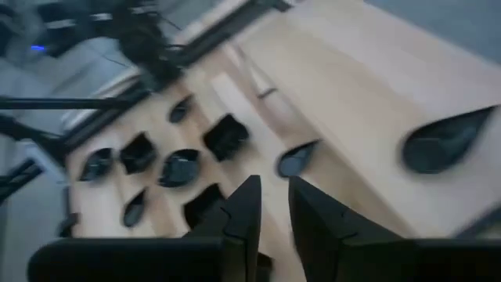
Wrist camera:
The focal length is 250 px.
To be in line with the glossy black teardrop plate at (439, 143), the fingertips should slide 17cm to the right.
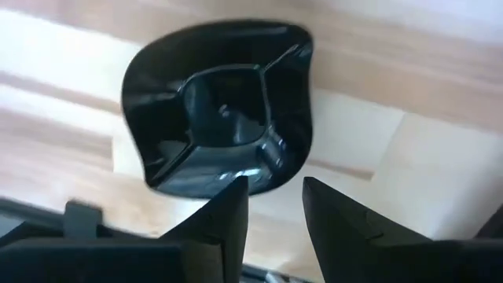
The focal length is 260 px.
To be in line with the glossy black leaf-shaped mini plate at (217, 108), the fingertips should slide 3cm to the left.
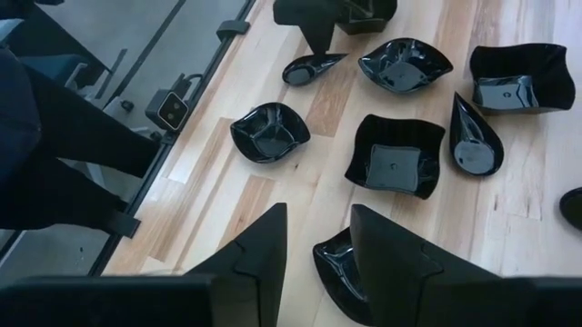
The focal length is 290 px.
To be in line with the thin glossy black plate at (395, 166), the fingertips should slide 11cm to the right.
